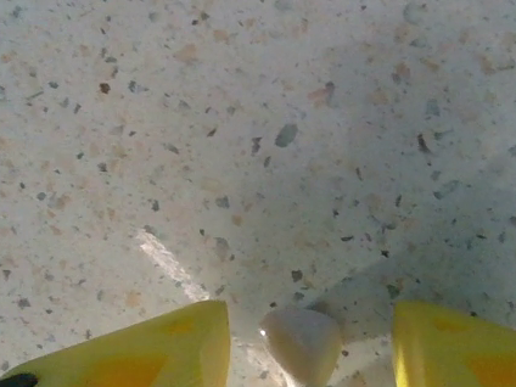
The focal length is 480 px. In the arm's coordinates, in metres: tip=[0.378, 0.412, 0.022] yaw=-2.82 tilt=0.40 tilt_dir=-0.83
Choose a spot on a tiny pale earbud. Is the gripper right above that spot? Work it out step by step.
Tiny pale earbud: at (302, 338)
Where the gripper would land: (309, 323)
Error right in the image ~ -0.002 m
Error up in the image ~ -0.002 m
Image right, in the arm's axes = (cos(yaw), sin(yaw)) = (cos(-2.82), sin(-2.82)) = (-0.949, -0.316)
Image up, in the arm's axes = (-sin(yaw), cos(yaw)) = (0.316, -0.949)
Move = error right * image right + error up * image up = -0.002 * (-0.949, -0.316) + (-0.002) * (0.316, -0.949) = (0.001, 0.003) m
Goal = tip + move = (0.378, 0.412) + (0.001, 0.003) = (0.379, 0.415) m
Distance to move = sqrt(0.001**2 + 0.003**2) = 0.003 m
Lined up (within 0.02 m)? 0.003 < 0.02, so yes
